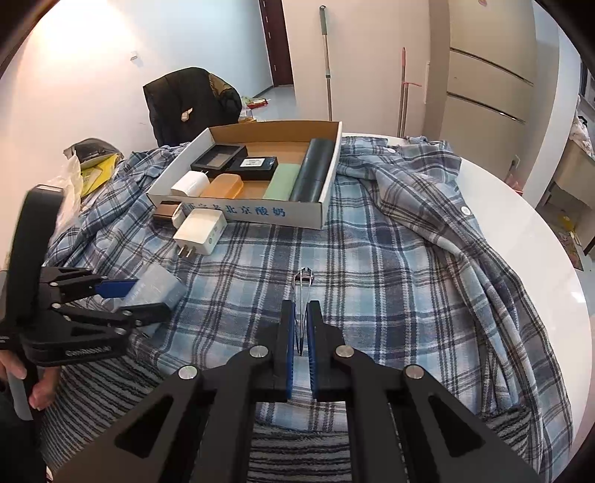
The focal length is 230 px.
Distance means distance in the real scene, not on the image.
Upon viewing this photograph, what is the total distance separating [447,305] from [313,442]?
152mm

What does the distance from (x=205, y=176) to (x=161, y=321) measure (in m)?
0.200

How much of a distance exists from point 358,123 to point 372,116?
11.9 cm

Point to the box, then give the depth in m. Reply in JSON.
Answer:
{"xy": [160, 290], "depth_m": 0.183}

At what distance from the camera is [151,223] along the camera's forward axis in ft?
0.860

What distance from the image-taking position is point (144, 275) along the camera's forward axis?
196 mm

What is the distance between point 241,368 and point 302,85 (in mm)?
1730

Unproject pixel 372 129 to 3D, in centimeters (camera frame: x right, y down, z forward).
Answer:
(54.8, -85.8, 142.8)

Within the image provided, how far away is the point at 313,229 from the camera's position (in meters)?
0.236

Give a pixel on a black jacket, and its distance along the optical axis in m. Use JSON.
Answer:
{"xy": [190, 100], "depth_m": 1.100}

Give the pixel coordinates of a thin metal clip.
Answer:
(303,282)

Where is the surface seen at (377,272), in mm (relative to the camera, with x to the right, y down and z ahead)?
(72, 21, 194)

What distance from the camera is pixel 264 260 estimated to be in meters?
0.218

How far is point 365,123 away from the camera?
1.408 metres

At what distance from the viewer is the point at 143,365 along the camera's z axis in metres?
0.144

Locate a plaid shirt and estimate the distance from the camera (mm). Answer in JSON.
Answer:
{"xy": [391, 260], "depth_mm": 194}

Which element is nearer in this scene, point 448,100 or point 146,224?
point 146,224

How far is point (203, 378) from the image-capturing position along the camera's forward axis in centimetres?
6.6

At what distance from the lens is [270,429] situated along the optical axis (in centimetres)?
11.8

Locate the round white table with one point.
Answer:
(521, 253)

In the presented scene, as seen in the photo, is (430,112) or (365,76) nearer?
(430,112)

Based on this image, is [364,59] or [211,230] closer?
[211,230]
